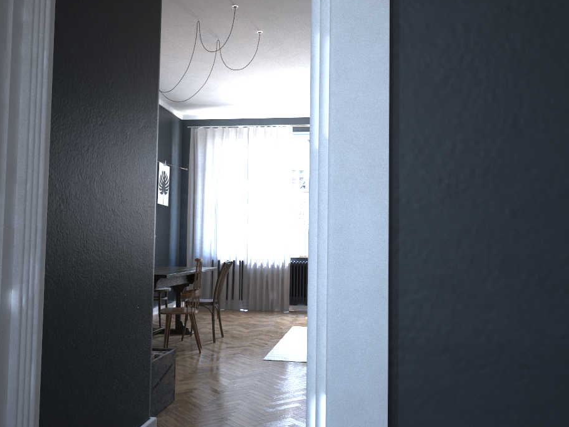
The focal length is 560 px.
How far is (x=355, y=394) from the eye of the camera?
672 mm

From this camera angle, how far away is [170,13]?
4.86m

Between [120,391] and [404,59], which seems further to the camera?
[120,391]

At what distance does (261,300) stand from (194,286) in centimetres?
307

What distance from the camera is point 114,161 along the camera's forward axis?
8.11 ft

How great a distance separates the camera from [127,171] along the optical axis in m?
2.60

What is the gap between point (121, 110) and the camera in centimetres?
254

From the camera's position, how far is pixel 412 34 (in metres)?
0.72

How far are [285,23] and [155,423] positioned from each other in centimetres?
361

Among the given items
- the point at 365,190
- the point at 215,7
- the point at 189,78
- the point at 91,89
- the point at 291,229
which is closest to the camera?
the point at 365,190

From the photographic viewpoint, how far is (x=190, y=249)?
8.49 meters

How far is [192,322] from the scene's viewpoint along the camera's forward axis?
5025mm

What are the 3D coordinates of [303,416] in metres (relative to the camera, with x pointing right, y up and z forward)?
(0.11, -1.18, 3.24)

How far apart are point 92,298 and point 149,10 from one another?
1.51 metres

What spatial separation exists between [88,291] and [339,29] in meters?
1.85

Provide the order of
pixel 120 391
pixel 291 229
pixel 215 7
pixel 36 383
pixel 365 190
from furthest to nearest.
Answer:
pixel 291 229, pixel 215 7, pixel 120 391, pixel 36 383, pixel 365 190

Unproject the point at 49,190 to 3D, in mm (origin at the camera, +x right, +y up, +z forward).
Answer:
(-832, 82, 1962)

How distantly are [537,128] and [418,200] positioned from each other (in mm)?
169

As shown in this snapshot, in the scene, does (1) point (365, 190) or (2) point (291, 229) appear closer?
(1) point (365, 190)

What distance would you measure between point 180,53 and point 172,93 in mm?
1614

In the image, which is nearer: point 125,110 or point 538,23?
point 538,23

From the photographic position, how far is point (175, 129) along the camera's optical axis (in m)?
8.52

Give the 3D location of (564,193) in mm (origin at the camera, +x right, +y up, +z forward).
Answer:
(340, 24, 679)
